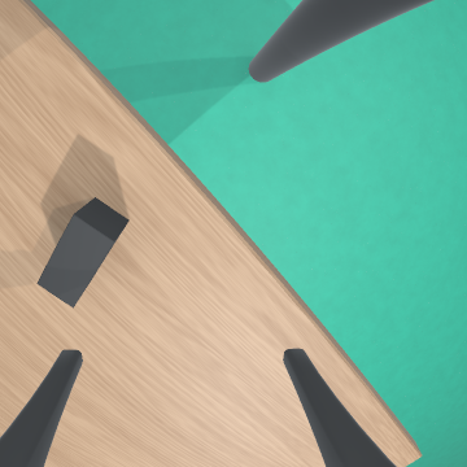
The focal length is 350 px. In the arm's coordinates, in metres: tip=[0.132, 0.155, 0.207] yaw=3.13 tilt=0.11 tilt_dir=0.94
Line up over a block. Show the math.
Block: at (82, 251)
Where the gripper would land: (196, 216)
Offset right in the image ~ -0.060 m
Offset up in the image ~ -0.009 m
Image right, in the arm's axes = (cos(yaw), sin(yaw)) = (cos(3.13), sin(3.13)) = (-1.000, 0.012)
Image up, in the arm's axes = (-sin(yaw), cos(yaw)) = (-0.012, -1.000)
Move = offset right * image right + offset up * image up = -0.060 * (-1.000, 0.012) + (-0.009) * (-0.012, -1.000) = (0.060, 0.008) m
Target = tip + move = (0.132, 0.155) + (0.060, 0.008) = (0.192, 0.163) m
Distance to move = sqrt(0.060**2 + 0.008**2) = 0.061 m
Lined up already (within 0.02 m)? 0.061 >= 0.02, so no
